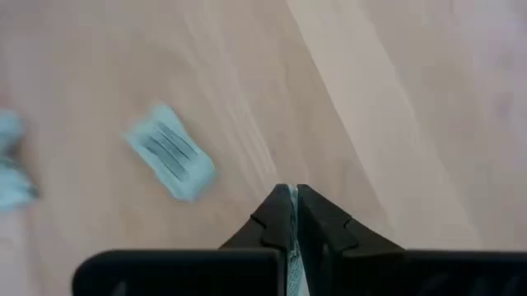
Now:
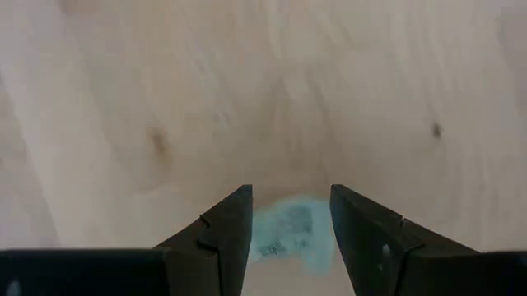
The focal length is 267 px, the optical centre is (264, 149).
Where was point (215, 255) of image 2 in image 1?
on the gripper
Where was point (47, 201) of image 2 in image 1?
out of view
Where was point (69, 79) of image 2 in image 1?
out of view
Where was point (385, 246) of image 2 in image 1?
on the gripper
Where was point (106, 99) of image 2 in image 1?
out of view
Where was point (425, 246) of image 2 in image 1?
on the gripper
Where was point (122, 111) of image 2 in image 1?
out of view
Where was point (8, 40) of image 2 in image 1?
out of view
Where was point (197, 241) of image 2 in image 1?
on the gripper
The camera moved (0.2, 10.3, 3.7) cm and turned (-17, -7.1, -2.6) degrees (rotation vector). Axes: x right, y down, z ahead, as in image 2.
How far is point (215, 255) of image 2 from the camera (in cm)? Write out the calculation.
In image 1: it moves with the camera, so can't triangulate
Estimated depth ≈ 5.6 cm
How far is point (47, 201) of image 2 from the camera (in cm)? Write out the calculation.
In image 1: out of view, so can't triangulate
Estimated depth ≈ 14.4 cm
